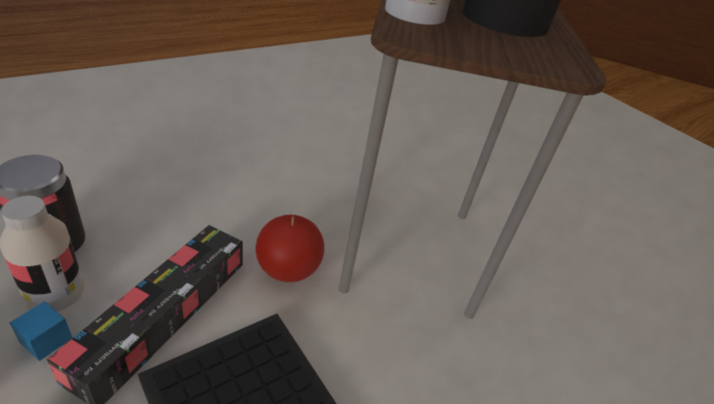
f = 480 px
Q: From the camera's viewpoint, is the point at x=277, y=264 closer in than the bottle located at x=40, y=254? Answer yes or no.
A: No
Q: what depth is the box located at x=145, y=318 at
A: 41.0 centimetres
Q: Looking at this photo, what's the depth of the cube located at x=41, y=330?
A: 39.6 centimetres
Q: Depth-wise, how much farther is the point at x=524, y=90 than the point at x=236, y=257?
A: 51.7 centimetres
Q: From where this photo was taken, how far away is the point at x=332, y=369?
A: 44.2 centimetres
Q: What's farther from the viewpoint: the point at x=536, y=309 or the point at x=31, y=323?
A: The point at x=536, y=309
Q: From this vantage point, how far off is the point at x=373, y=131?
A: 38.7 centimetres
